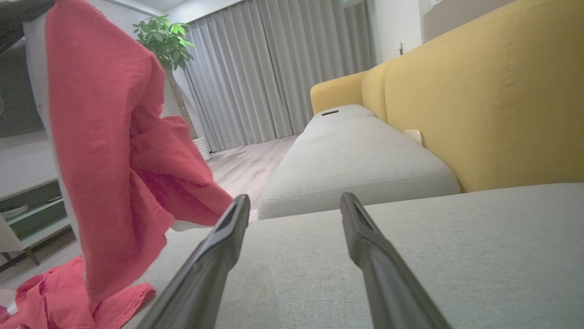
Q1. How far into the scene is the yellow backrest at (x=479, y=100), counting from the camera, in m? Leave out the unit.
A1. 0.48

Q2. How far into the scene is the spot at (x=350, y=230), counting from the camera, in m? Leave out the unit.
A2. 0.09

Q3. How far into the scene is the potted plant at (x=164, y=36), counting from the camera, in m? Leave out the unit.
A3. 2.78

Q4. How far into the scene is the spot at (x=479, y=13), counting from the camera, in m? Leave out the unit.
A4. 0.87

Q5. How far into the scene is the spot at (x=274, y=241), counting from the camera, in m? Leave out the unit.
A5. 0.37

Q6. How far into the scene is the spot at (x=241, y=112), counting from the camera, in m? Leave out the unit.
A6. 3.85

